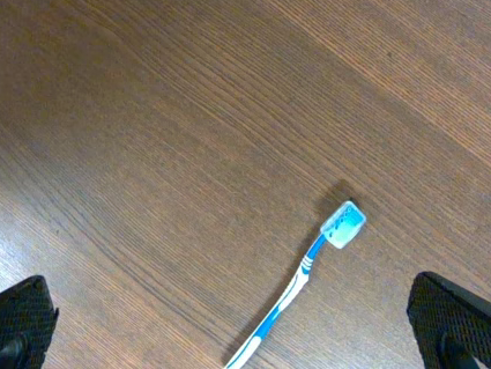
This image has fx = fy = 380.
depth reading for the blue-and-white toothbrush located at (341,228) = 313 mm.
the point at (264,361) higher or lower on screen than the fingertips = Lower.
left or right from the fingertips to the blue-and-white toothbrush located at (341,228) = Right.
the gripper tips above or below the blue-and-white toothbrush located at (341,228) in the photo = Below.
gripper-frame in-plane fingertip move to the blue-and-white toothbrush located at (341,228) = Right by 89 mm / down by 116 mm.
